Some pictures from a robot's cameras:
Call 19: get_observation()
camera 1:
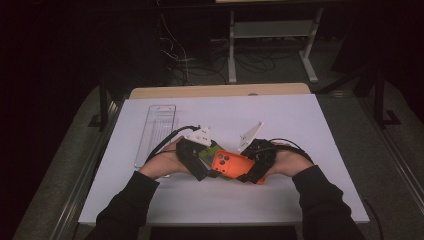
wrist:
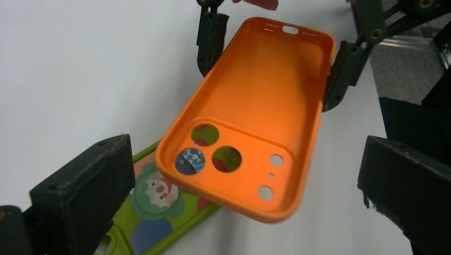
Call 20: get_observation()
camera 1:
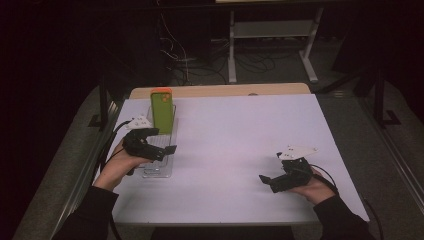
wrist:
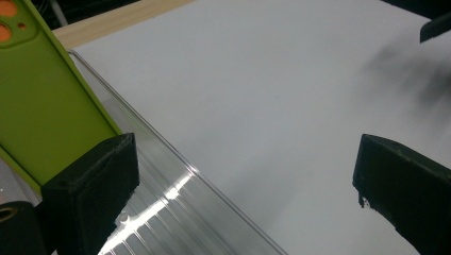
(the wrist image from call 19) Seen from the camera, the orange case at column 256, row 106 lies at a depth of 15.1 centimeters.
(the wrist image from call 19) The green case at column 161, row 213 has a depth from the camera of 17.1 centimeters.
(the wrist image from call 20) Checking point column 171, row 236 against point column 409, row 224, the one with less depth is point column 409, row 224.
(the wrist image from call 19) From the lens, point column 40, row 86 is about 23.9 centimeters away.
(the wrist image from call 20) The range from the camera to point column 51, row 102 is 18.2 centimeters.
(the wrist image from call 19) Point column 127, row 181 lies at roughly 8.1 centimeters from the camera.
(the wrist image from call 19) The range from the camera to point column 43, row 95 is 23.4 centimeters.
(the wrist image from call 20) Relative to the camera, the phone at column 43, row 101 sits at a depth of 17.8 centimeters.
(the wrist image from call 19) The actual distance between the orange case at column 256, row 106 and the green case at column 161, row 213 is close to 10.4 centimeters.
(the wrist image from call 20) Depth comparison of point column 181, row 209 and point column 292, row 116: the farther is point column 292, row 116.
